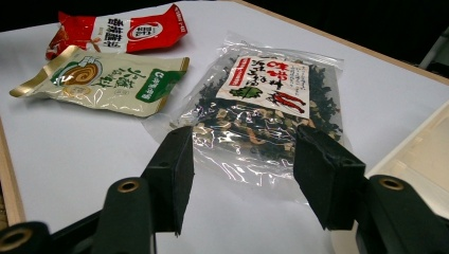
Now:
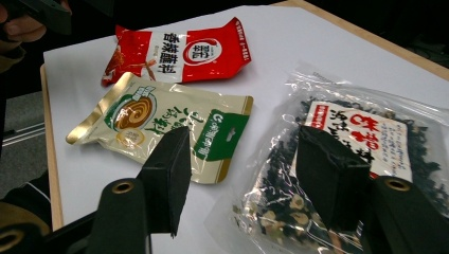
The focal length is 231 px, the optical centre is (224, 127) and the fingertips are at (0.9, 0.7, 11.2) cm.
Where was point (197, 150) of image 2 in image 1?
[141, 96]
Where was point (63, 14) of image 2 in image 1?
out of view
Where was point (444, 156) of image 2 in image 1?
[335, 84]
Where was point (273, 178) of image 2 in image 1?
[203, 102]
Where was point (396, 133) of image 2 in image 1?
[301, 71]
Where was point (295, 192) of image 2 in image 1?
[220, 107]
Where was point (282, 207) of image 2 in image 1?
[210, 120]
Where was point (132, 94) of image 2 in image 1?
[78, 62]
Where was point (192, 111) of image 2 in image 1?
[135, 69]
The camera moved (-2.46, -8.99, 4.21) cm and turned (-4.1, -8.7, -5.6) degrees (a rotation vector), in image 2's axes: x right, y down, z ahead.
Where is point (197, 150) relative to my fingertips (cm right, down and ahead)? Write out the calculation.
Same point in image 1: (141, 96)
Lens distortion: small
Corrected for the turn = (141, 96) rotated by (4.1, 8.7, 5.6) degrees = (182, 74)
Parallax in y = 74 − 150 = -76 px
Pixels from centre = 74 − 127 = -53 px
Depth = (focal length × move down − pixels from centre × move ahead) / parallax = (231 × (-8.99) − (-53) × 4.21) / (-76) = (-2076.69 − (-223.13)) / (-76) = -1853.56 / (-76) = 24.4 cm
Right of the camera = (x − centre x) × depth / focal length = (197 − 224) × 24.4 / 231 = -2.9 cm
Down from the camera = (y − centre y) × depth / focal length = (150 − 127) × 24.4 / 231 = 2.4 cm
From the fingertips = (right, down, depth) − fingertips = (-2.9, 2.4, 24.4) − (0.9, 0.7, 11.2) = (-3.8, 1.7, 13.2) cm
If I closed now, would that point be between the fingertips? no
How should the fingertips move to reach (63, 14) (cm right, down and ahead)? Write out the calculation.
Same point in image 1: out of view, so can't triangulate
Depth by eye ≈ 19.5 cm
Right of the camera ≈ -13.8 cm
Down from the camera ≈ -9.6 cm
From the fingertips = (right, down, depth) − fingertips = (-13.8, -9.6, 19.5) − (0.9, 0.7, 11.2) = (-14.7, -10.3, 8.3) cm
If I closed now, would that point be between the fingertips? no
